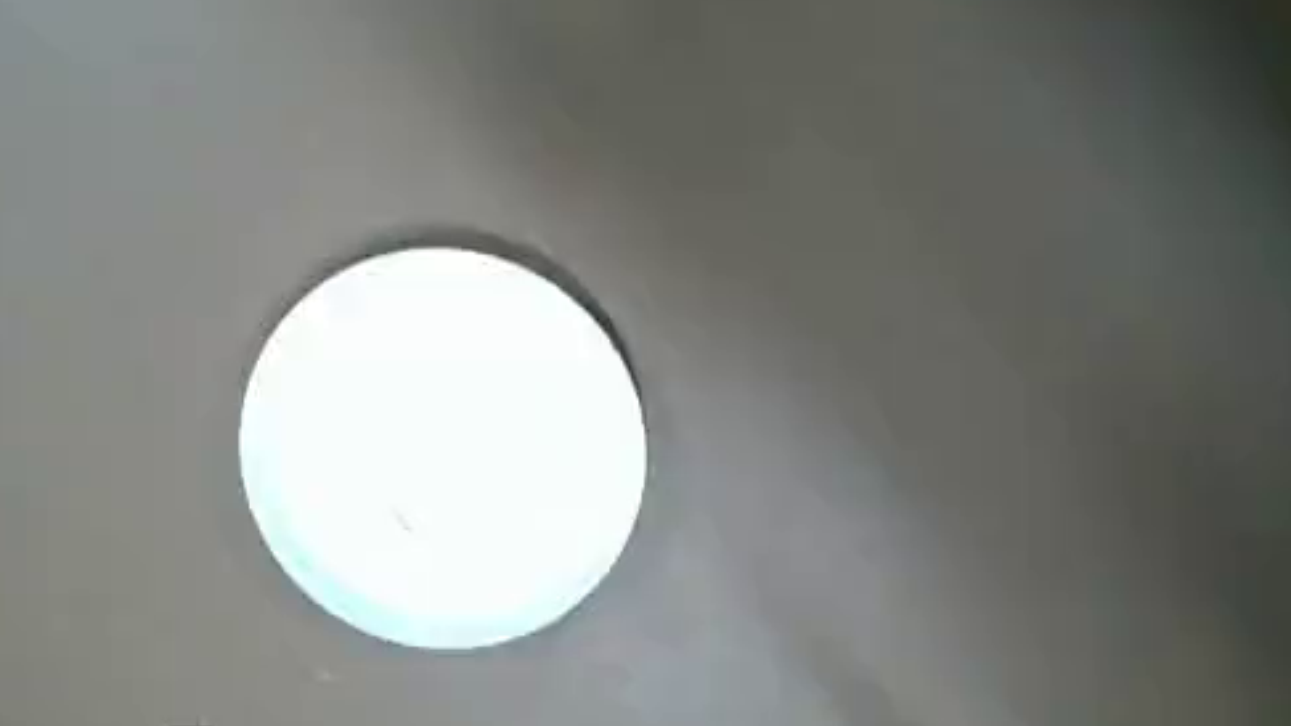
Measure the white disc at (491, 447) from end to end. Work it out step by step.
Real size ≈ 18.6 cm
Opposite edges: (239, 447), (645, 447)
Size in pixels = 645 - 239 = 406 px
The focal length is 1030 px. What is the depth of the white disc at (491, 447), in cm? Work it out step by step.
Depth = focal length * real size / size in pixels = 1030 * 18.6 / 406 = 47.2 cm
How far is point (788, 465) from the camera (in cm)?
47.9
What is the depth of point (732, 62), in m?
0.448
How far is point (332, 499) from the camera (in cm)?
48.4
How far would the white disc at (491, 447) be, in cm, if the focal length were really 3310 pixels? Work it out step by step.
Depth = focal length * real size / size in pixels = 3310 * 18.6 / 406 = 151.6 cm
